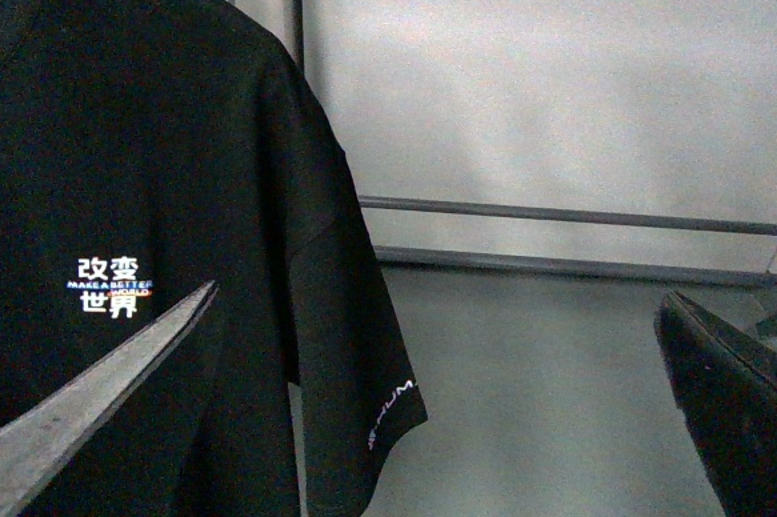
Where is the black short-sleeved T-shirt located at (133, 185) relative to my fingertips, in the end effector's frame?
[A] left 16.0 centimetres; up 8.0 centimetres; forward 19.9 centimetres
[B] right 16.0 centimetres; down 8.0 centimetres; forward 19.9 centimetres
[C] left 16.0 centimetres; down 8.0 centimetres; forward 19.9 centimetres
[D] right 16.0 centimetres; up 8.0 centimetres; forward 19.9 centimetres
C

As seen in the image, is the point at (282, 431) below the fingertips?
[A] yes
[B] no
A

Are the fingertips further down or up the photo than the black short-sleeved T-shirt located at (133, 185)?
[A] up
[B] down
B

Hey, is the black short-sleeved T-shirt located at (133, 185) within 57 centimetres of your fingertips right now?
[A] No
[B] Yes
B

